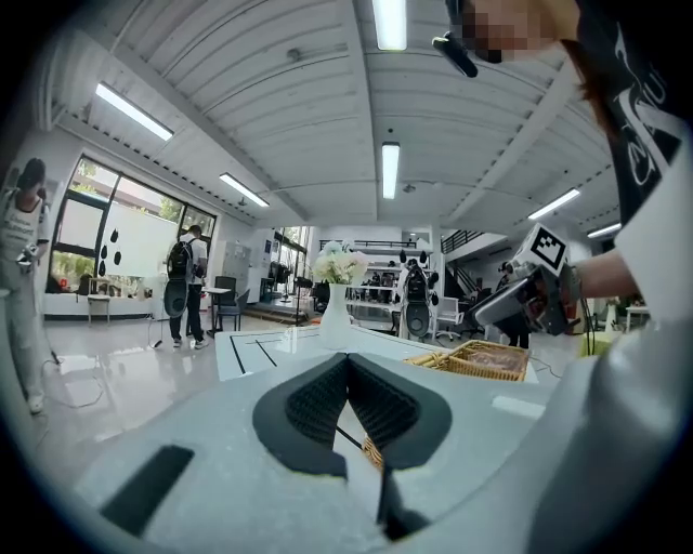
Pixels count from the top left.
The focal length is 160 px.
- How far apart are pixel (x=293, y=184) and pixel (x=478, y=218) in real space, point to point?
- 454 centimetres.
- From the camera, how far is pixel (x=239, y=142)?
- 178 centimetres.
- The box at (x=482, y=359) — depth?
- 21 centimetres.
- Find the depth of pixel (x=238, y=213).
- 408 centimetres.
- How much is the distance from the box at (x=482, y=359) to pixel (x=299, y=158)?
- 302 centimetres.
